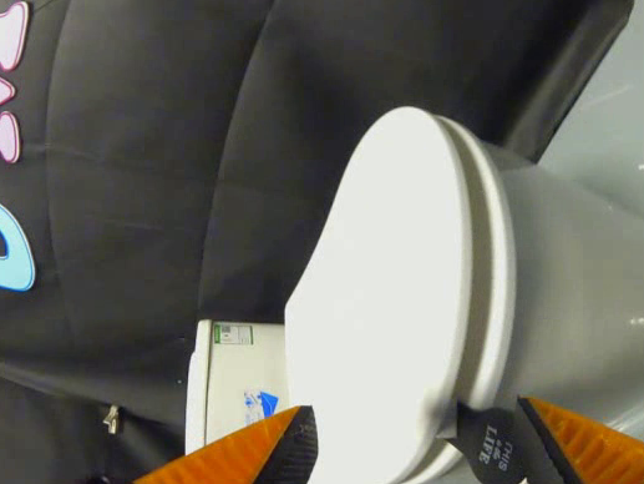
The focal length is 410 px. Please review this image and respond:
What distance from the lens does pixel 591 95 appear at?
0.446m

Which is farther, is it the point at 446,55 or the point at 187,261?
the point at 187,261

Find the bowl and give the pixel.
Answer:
[607, 314]

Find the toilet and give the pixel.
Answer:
(552, 280)

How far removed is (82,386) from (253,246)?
0.979 m

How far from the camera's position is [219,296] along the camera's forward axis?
925mm

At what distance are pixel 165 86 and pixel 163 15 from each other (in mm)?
135

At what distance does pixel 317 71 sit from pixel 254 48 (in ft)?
0.348

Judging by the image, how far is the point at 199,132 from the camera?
0.646 meters

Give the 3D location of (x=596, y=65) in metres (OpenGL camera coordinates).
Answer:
(0.381, 0.305, -0.446)

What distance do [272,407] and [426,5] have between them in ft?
2.194

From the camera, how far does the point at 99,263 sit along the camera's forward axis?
2.779 feet

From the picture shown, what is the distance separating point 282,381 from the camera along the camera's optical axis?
526 millimetres

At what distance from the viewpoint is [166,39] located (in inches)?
20.77

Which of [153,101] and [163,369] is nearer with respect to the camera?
[153,101]

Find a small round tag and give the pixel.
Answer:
(493, 447)

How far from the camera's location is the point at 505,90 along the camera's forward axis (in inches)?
22.77

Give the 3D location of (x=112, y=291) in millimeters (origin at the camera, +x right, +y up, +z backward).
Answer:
(-522, -132, -910)

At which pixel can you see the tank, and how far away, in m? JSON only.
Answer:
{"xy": [229, 378], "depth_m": 0.522}

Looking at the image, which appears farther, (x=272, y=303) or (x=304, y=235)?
(x=272, y=303)

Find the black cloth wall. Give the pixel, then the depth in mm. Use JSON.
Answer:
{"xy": [203, 91], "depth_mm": 594}

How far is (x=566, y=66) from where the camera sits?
0.504m
